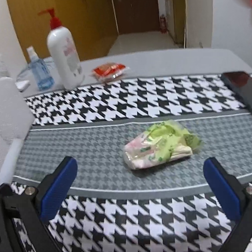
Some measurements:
How long do you think the green-and-pink plastic packet at (159, 145) is?
(A) 0.084 m
(B) 0.046 m
Answer: (A) 0.084 m
Checking: how far is the green-and-pink plastic packet at (159, 145) from my camera right now?
(A) 0.110 m
(B) 0.162 m
Answer: (B) 0.162 m
Which is closer to the camera if you compare the small blue spray bottle at (40, 71) and the white pump bottle at (63, 61)?
(A) the small blue spray bottle
(B) the white pump bottle
Answer: (B) the white pump bottle
Work out how far the red packet at (109, 69) is from the camera's viewpoint.
(A) 0.191 m
(B) 0.326 m
Answer: (B) 0.326 m
The small blue spray bottle at (40, 71) and the green-and-pink plastic packet at (159, 145): distance?
(A) 0.363 m
(B) 0.245 m
Answer: (A) 0.363 m
